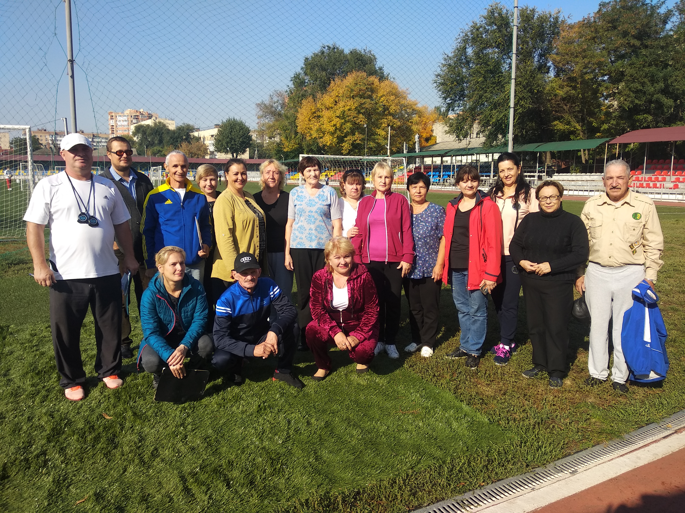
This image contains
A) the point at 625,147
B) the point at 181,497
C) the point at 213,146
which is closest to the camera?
the point at 181,497

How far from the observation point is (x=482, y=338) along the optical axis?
4.31 m

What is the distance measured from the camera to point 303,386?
12.8ft

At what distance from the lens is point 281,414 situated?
3457 mm

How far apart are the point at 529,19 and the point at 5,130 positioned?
39.9 meters

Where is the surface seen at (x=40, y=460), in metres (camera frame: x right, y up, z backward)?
(-1.91, -1.29, -2.90)

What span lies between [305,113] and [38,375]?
46.5m

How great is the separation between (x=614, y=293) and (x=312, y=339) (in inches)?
99.1

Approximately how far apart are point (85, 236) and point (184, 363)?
1.35m

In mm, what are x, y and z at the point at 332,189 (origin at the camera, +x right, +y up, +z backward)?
(-94, 650, -4469)

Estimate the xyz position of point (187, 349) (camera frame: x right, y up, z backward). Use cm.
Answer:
(-124, -75, -368)

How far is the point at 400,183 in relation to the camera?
19.3 m

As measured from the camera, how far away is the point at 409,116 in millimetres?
48281

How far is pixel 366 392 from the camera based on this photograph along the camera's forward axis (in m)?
3.83

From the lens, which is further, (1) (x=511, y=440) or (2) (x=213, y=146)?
(2) (x=213, y=146)

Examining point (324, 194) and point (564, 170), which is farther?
point (564, 170)

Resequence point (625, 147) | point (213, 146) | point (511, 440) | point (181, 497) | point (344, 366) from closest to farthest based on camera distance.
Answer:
point (181, 497) → point (511, 440) → point (344, 366) → point (625, 147) → point (213, 146)

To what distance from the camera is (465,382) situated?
399 centimetres

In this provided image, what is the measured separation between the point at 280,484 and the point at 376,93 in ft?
150

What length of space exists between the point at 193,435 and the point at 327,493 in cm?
112

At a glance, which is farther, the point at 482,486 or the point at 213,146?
the point at 213,146

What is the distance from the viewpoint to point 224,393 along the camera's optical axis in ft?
12.5

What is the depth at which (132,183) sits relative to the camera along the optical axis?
14.6ft
